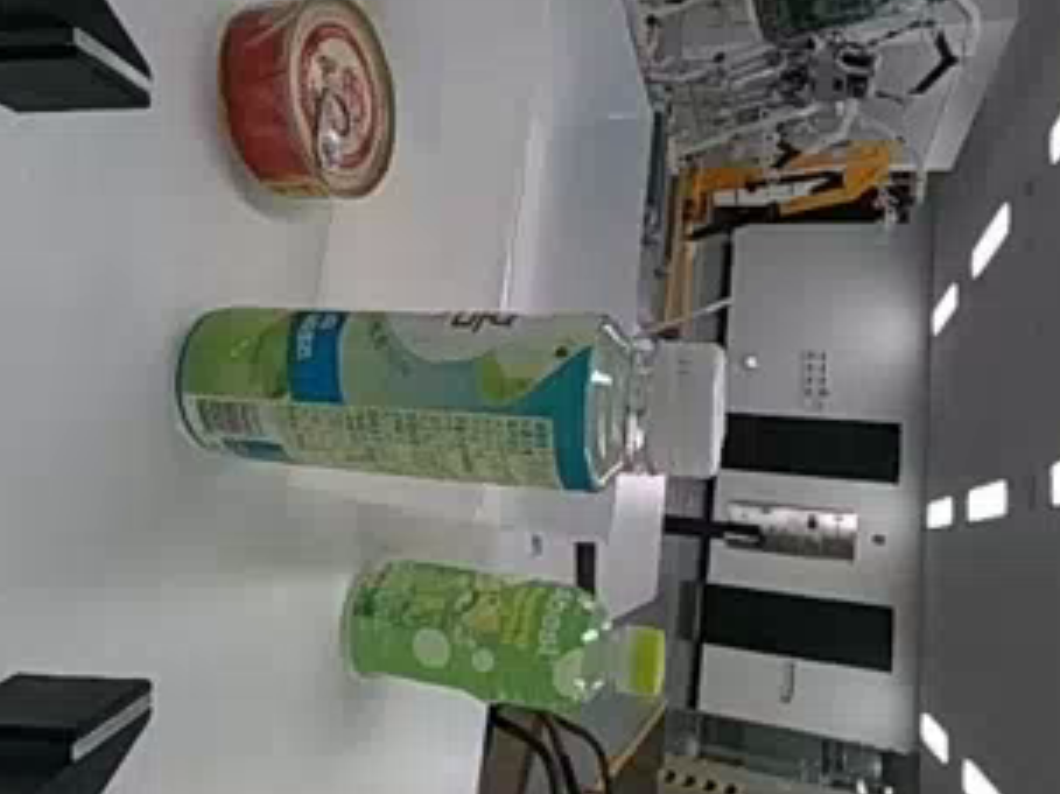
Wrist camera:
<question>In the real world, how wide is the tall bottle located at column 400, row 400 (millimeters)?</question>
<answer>54</answer>
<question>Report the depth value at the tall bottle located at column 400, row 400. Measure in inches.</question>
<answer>9.5</answer>
